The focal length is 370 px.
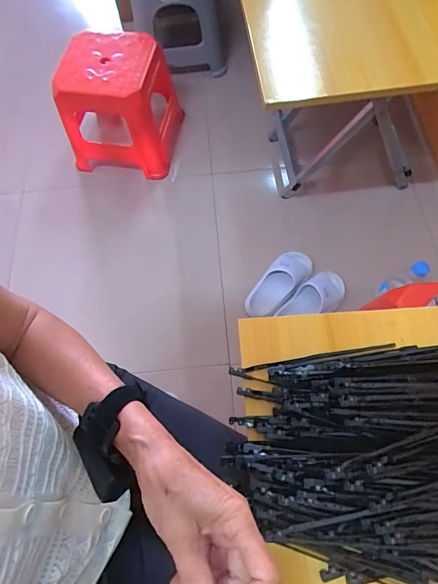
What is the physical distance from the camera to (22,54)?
106.3 centimetres

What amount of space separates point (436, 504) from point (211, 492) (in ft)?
0.734

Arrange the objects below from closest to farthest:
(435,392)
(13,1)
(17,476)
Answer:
(17,476) → (435,392) → (13,1)

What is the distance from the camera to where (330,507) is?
329 mm

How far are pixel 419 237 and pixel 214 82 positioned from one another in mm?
843

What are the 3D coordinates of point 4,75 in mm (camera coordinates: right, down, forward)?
(-677, -683, 1152)

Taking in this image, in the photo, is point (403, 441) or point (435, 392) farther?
point (435, 392)

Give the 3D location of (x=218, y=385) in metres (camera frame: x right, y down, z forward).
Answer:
(-0.002, 0.230, 0.896)

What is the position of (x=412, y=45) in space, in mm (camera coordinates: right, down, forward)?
(541, -688, 1021)

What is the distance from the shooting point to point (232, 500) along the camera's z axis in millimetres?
254

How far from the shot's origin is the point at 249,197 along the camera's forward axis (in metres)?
1.114

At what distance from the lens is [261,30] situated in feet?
2.262

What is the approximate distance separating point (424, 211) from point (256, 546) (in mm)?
1062

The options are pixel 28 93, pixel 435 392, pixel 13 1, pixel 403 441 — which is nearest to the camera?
pixel 403 441

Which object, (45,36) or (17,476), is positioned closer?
(17,476)

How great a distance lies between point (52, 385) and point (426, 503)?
0.356 meters

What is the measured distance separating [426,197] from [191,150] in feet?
2.871

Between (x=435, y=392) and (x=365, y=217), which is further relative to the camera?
(x=365, y=217)

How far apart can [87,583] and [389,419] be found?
356mm

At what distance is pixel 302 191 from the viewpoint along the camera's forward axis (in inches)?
44.27

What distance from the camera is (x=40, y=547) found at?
30.8 centimetres

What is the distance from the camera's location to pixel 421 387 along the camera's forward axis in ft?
1.251

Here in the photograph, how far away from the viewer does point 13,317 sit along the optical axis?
33.0cm
